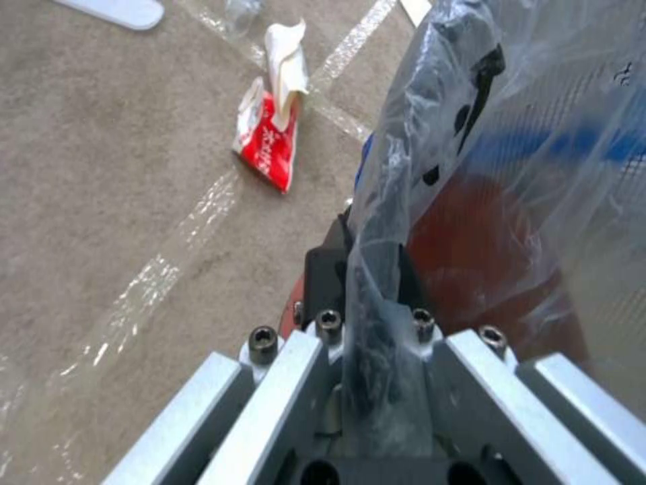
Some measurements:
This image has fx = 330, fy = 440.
The z-distance from the camera to the spot at pixel (388, 39) is 0.832m.
The Euclidean distance from the spot at pixel (472, 89) to the spot at pixel (470, 90) measures 0.001m.
The camera depth at the spot at pixel (182, 287) is 0.421m.
The spot at pixel (188, 214) appears at a camera distance of 0.468m.
Comparing how far the spot at pixel (472, 89) and the spot at pixel (75, 268) are from the camera, the farther is the spot at pixel (75, 268).
A string stretched from the spot at pixel (388, 39) to the spot at pixel (75, 268) would measure 0.760m.
The camera depth at the spot at pixel (470, 90) is 0.129m.
The straight-line distance between the spot at pixel (188, 214) and the spot at pixel (150, 245) is 0.060m.
